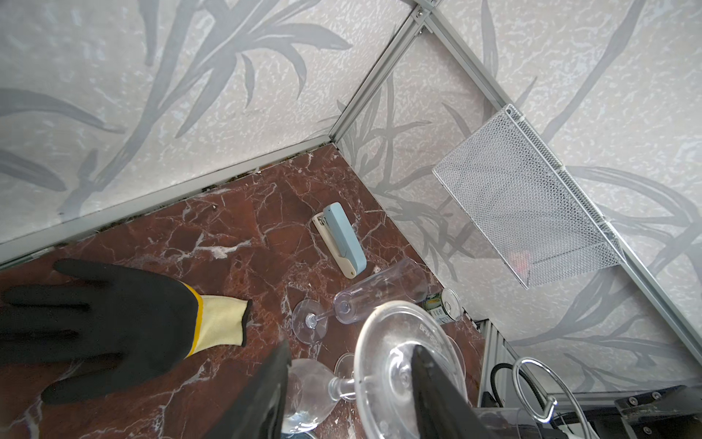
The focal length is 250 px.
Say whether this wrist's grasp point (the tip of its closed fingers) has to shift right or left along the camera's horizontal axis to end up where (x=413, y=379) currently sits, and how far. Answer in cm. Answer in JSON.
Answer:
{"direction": "right", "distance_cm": 2.4}

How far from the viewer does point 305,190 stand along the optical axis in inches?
22.82

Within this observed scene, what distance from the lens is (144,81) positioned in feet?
0.87

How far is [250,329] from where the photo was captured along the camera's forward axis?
377 millimetres

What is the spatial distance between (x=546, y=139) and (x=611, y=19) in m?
0.20

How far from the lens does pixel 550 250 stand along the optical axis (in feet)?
1.78

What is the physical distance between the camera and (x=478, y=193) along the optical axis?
0.54 meters

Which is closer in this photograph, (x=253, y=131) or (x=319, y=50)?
(x=319, y=50)

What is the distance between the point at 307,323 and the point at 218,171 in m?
0.32

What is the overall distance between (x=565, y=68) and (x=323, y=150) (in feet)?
1.78

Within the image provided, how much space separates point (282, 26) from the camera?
1.115 ft

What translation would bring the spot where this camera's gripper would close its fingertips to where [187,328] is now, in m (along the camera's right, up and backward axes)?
(-0.208, -0.080, -0.221)

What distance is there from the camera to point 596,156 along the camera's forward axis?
0.50 metres

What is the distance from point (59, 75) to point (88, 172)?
0.13 m

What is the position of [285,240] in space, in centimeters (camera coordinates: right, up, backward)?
(-12.8, -4.0, -48.5)

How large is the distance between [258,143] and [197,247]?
0.24m

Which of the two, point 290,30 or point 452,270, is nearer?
point 290,30

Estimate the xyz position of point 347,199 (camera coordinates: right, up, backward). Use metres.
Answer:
(-0.007, 0.048, -0.651)

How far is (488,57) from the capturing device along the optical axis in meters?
0.53

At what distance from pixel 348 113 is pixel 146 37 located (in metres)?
0.54

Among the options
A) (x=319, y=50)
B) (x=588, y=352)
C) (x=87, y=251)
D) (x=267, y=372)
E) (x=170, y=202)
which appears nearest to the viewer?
(x=267, y=372)

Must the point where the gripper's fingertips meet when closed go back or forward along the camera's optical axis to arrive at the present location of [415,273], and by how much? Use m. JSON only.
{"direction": "forward", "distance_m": 0.186}

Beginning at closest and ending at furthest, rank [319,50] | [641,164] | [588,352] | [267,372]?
[267,372], [319,50], [641,164], [588,352]

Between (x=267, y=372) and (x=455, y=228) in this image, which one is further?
(x=455, y=228)

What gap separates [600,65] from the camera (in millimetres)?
451

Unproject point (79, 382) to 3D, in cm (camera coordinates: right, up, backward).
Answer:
(-26.0, -14.7, -23.6)

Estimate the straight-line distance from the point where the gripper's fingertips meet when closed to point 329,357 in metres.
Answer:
0.38
